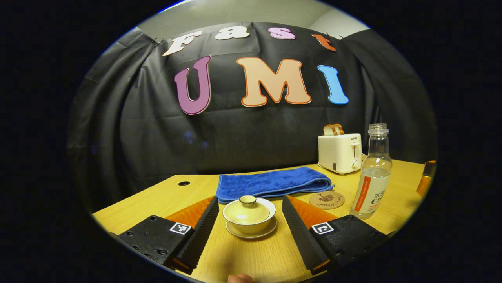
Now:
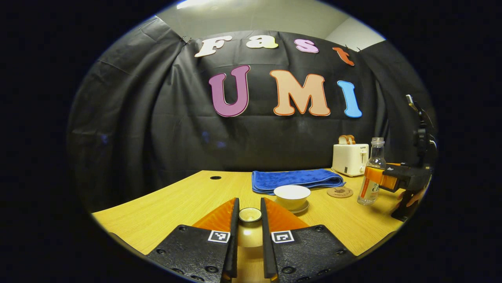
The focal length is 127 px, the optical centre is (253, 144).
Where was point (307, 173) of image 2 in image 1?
[285, 175]
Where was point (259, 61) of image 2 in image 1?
[227, 51]
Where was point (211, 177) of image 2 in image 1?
[179, 183]
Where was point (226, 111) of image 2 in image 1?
[191, 108]
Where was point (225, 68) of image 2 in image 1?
[190, 63]
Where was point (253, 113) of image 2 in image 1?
[219, 107]
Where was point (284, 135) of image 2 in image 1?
[257, 130]
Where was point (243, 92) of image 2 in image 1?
[205, 85]
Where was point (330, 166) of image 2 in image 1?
[316, 161]
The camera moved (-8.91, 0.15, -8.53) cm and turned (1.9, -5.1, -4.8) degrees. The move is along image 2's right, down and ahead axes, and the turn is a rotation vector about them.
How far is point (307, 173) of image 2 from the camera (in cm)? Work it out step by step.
Match in image 1: (285, 175)
Lens distortion: too large to triangulate
Depth ≈ 46.9 cm
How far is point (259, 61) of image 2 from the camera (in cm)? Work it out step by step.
Match in image 1: (227, 51)
Lens distortion: too large to triangulate
Depth ≈ 63.8 cm
